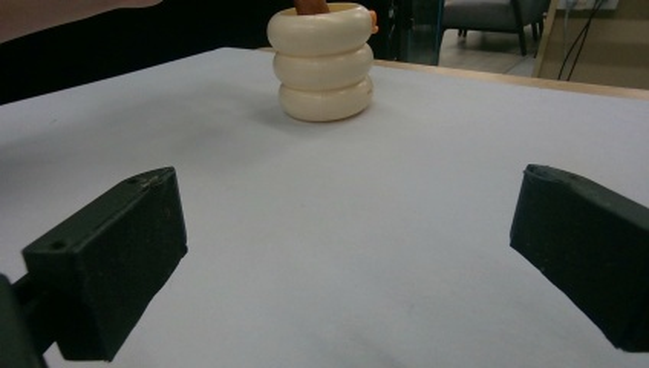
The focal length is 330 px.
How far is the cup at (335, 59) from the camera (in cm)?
32.7
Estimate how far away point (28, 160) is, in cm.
33.0
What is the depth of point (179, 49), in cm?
80.2
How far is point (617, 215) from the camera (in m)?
0.063
